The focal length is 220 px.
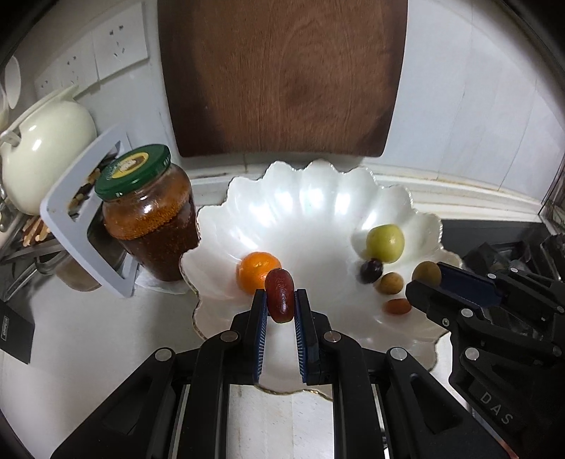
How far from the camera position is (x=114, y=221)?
6.10 inches

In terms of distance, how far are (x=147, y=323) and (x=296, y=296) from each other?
0.660ft

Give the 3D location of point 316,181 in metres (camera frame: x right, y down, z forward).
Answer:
(0.050, -0.080, 0.290)

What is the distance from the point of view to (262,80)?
18.3 centimetres

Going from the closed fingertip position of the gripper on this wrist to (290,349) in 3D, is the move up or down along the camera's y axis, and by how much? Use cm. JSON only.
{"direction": "down", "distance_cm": 6.7}

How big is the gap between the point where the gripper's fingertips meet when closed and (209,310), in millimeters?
71

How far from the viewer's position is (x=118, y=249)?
20.5cm

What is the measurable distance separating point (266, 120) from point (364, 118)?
11.5 centimetres

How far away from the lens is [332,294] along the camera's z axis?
0.226 m

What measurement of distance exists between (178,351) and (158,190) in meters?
0.163

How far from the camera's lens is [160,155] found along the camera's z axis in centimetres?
16.1

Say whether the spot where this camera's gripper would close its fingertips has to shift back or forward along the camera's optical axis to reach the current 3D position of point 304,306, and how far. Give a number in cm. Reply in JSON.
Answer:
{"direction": "back", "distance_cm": 2.9}

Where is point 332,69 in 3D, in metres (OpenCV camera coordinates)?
(0.056, -0.179, 0.172)

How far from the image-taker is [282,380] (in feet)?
0.426

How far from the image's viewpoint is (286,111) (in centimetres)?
21.2

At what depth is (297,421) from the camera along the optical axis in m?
0.147

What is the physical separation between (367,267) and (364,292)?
2.9 centimetres

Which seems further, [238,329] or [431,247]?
[431,247]

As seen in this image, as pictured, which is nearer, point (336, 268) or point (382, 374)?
point (382, 374)

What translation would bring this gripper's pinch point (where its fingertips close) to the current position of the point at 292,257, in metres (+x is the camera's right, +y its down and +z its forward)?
(0.016, -0.014, 0.128)

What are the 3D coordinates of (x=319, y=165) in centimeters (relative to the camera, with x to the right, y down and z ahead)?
(5.5, -10.3, 28.5)

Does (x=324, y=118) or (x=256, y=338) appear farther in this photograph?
(x=324, y=118)

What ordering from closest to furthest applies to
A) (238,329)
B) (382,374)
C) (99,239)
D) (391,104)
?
(382,374)
(238,329)
(99,239)
(391,104)

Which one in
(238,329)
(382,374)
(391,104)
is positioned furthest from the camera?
(391,104)

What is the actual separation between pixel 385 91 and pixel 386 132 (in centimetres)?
5.5

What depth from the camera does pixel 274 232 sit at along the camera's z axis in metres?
0.273

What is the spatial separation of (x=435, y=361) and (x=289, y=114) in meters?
0.276
